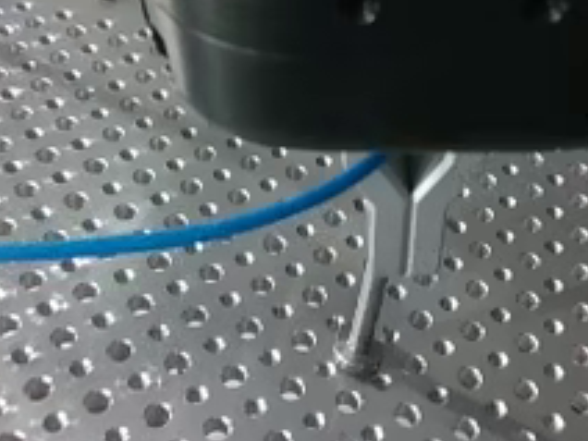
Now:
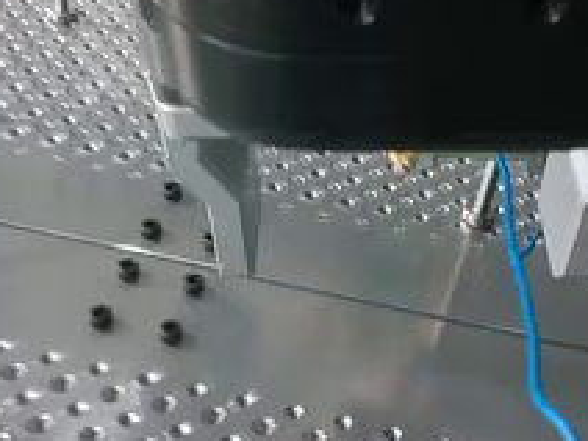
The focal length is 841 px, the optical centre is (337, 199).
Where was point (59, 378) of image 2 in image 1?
[73, 27]
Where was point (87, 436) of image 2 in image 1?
[98, 66]
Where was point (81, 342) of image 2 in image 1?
[91, 6]
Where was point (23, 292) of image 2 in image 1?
out of view
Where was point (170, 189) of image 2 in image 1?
out of view
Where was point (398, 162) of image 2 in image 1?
out of view
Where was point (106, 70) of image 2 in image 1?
out of view
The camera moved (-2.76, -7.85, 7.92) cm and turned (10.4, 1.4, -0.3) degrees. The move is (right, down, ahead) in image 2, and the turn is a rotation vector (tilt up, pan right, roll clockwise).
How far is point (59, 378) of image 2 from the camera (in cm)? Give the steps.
Same point in image 1: (73, 27)
Lens distortion: small
With the camera's turn undone = (73, 27) rotated by (-10.4, -1.4, 0.3) degrees = (56, 180)
Shift in y = 180 − 378 = -198 px
Pixels from centre = 180 − 199 = -19 px
Depth = (focal length × move down − pixels from centre × move ahead) ÷ shift = (841 × (-7.85) − (-19) × 7.92) ÷ (-198) = (-6601.85 − (-150.48)) ÷ (-198) = -6451.37 ÷ (-198) = 32.6 cm
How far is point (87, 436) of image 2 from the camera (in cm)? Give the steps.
Same point in image 1: (98, 66)
Lens distortion: small
With the camera's turn undone = (98, 66) rotated by (-10.4, -1.4, 0.3) degrees = (79, 218)
Shift in y = 218 − 436 = -218 px
Pixels from centre = 218 − 199 = 19 px
Depth = (focal length × move down − pixels from centre × move ahead) ÷ shift = (841 × (-7.85) − 19 × 7.92) ÷ (-218) = (-6601.85 − 150.48) ÷ (-218) = -6752.33 ÷ (-218) = 31.0 cm
